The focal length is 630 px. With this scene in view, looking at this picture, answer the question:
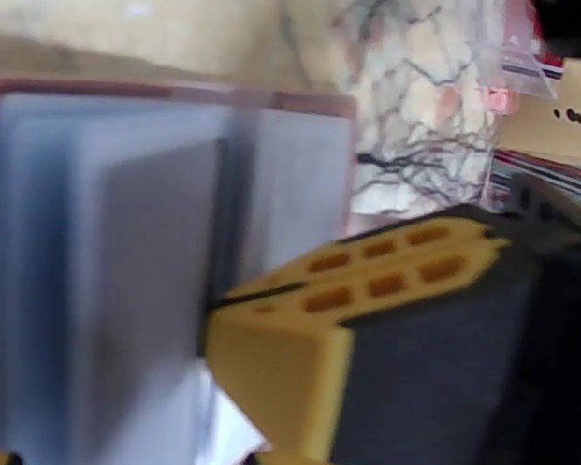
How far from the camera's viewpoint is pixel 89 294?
0.093 metres

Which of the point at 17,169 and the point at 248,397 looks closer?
the point at 17,169

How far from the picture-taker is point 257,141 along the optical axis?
13.8 cm

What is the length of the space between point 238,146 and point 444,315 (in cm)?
5.7

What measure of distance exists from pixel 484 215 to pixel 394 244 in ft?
0.077

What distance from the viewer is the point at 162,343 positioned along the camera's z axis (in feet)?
0.384

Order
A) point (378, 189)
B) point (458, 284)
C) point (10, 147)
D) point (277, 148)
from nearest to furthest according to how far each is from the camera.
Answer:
point (10, 147), point (458, 284), point (277, 148), point (378, 189)

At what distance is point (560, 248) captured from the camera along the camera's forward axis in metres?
0.110

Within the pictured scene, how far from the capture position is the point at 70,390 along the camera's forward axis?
9.6cm

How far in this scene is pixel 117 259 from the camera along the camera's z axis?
98mm

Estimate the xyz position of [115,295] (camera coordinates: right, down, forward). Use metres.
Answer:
(-0.028, 0.010, 0.100)

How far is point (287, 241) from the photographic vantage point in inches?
6.47

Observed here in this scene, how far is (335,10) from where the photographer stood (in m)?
0.192

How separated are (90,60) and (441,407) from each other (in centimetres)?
9.0

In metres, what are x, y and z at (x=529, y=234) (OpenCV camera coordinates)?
(0.051, 0.001, 0.122)

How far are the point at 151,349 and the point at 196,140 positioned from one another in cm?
4.0

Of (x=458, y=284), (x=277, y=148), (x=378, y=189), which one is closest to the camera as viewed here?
(x=458, y=284)

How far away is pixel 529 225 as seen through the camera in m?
0.131

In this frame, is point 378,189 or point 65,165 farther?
point 378,189

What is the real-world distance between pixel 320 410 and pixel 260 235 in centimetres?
5.3

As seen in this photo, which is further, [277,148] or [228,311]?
[277,148]

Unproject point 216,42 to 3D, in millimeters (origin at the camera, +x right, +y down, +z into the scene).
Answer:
(-16, -43, 136)

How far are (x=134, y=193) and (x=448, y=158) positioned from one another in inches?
12.19
